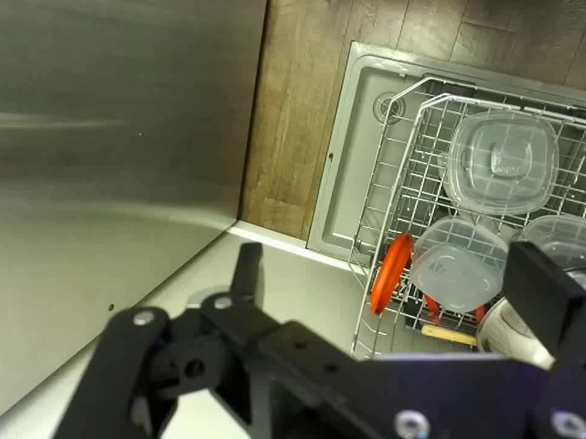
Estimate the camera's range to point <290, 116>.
~1.122 metres
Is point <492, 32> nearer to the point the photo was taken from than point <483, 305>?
nope
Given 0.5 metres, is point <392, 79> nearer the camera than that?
nope
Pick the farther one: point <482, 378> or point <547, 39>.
point <547, 39>
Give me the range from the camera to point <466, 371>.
~0.092 metres
